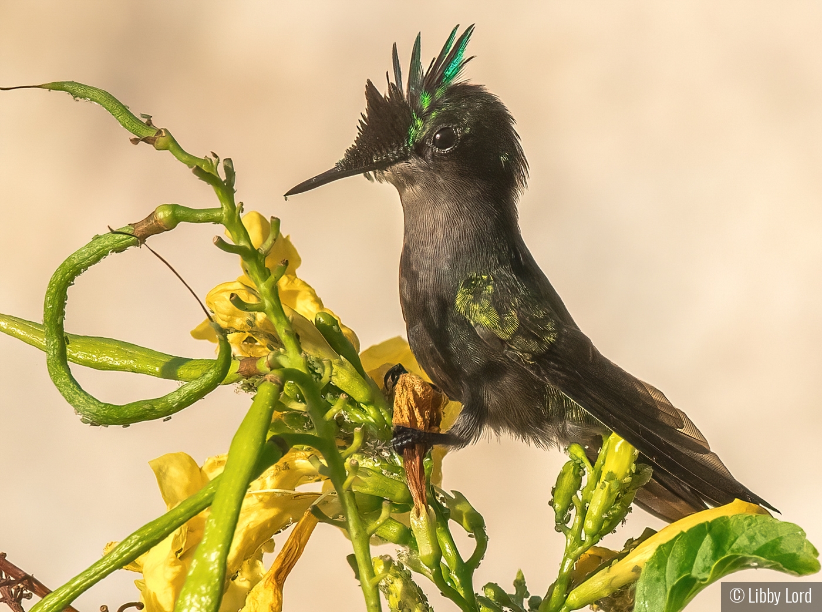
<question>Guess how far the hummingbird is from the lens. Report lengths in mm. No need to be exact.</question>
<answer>154 millimeters from the camera.</answer>
